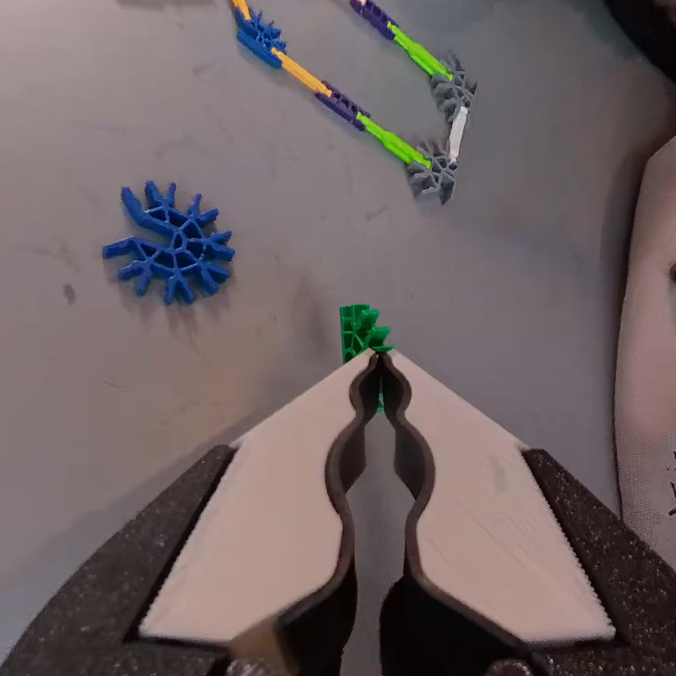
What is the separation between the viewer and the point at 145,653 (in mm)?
60

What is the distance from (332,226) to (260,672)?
0.544 ft

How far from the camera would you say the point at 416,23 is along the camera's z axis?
0.836 ft

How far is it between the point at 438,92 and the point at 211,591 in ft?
0.795

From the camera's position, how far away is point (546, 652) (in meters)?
0.055

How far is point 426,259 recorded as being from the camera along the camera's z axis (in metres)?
0.217

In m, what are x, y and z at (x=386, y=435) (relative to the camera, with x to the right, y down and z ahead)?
(0.019, 0.038, 0.183)

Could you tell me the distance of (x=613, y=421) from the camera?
0.249m

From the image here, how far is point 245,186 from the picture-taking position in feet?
0.615

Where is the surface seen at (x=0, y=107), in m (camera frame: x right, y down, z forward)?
(-0.092, -0.061, 0.158)

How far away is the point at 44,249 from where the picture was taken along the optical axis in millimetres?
152

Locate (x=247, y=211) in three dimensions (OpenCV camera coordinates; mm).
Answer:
(-30, -42, 185)

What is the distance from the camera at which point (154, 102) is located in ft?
0.593

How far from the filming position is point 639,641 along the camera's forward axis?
55 mm
